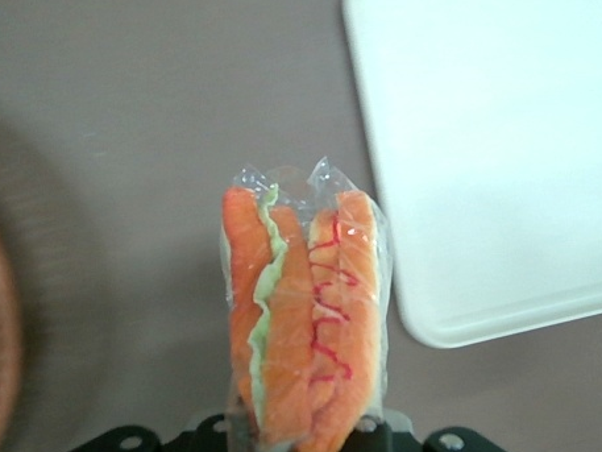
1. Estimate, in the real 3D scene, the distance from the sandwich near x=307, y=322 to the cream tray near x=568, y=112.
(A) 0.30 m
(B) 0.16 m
A
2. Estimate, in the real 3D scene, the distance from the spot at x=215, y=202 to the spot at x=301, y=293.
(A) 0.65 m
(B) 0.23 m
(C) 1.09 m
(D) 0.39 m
B
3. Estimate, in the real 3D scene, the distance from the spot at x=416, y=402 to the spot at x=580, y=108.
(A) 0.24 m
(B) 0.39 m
A
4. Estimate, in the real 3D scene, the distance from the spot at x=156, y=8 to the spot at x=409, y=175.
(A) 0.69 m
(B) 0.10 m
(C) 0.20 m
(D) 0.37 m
C
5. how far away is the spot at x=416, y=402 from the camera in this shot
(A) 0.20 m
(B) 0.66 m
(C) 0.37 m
C
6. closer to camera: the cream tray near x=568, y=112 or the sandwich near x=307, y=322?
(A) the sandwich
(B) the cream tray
A
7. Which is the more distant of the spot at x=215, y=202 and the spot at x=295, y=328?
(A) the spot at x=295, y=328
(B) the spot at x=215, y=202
B
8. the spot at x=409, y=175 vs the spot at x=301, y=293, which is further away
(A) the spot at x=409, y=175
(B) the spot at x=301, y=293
A
